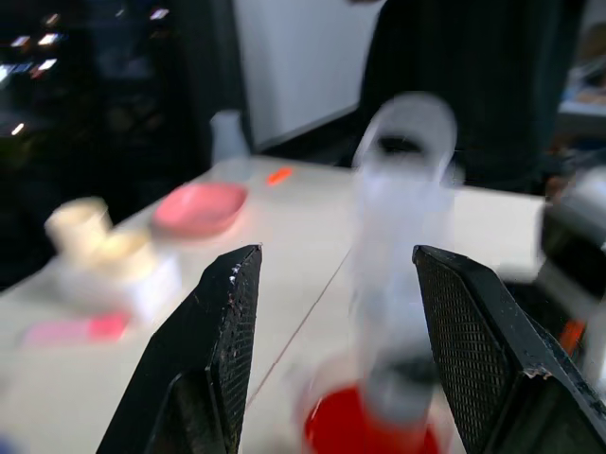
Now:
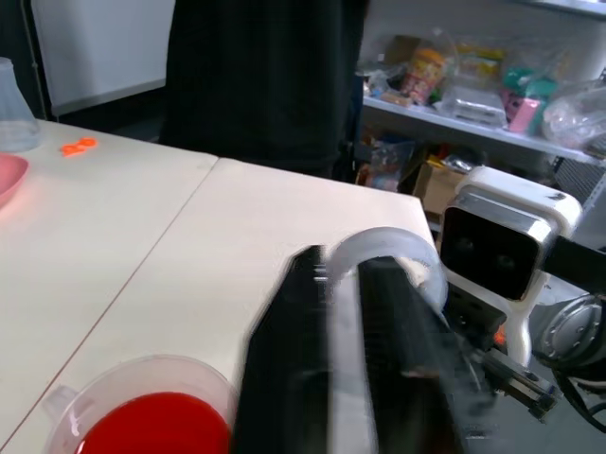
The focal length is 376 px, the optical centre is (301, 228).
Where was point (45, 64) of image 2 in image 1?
[251, 112]
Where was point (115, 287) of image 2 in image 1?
[315, 293]
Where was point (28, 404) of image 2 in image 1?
[261, 378]
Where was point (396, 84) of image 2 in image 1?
[595, 81]
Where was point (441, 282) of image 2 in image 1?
on the gripper
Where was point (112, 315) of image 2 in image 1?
[314, 317]
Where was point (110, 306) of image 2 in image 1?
[312, 309]
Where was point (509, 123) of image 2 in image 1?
out of view
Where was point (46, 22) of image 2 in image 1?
[253, 78]
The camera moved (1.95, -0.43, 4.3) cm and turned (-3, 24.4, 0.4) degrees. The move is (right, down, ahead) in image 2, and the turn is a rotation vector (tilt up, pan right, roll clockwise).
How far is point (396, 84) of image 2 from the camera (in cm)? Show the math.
Match in image 1: (595, 81)
Lens distortion: too large to triangulate
Depth by eye ≈ 161.1 cm
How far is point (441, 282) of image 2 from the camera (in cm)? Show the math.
Match in image 1: it moves with the camera, so can't triangulate
Depth by eye ≈ 9.8 cm
